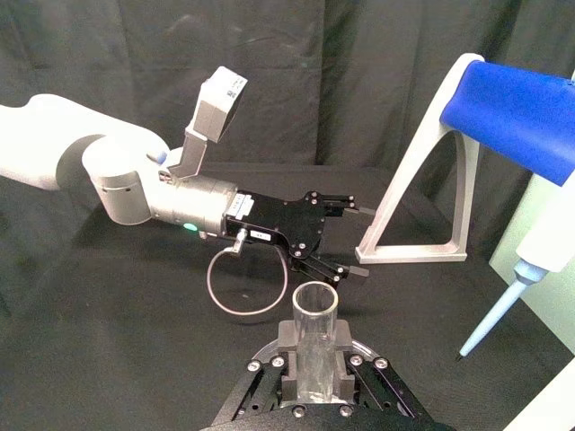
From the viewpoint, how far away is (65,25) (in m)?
0.658

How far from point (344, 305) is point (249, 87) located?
1.606 ft

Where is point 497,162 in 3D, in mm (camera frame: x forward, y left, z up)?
(788, -472, 122)

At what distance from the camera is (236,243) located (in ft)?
1.128

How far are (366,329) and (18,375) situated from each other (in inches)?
13.58

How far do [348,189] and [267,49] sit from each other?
12.33 inches

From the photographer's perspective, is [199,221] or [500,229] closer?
[199,221]

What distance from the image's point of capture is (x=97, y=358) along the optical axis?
33.9 centimetres

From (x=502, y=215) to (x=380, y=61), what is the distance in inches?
18.74

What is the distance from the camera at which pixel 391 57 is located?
699 mm

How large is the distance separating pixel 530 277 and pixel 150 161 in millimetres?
342

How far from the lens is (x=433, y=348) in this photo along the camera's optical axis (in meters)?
0.384

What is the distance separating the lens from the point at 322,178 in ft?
2.464

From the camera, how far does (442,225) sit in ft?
1.994

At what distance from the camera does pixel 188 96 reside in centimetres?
72.8

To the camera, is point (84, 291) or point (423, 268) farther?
point (423, 268)

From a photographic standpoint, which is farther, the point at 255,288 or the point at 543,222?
the point at 255,288

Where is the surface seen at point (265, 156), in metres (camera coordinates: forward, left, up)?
(0.800, 0.048, 0.135)

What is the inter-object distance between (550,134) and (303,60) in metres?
0.511

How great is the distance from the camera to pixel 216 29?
659 mm

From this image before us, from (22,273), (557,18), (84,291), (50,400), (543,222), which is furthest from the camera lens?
(22,273)

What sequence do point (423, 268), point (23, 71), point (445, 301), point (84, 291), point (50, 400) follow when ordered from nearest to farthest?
point (50, 400) → point (84, 291) → point (445, 301) → point (423, 268) → point (23, 71)

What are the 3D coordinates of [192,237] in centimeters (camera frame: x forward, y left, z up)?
(52.1, 13.9, -3.1)
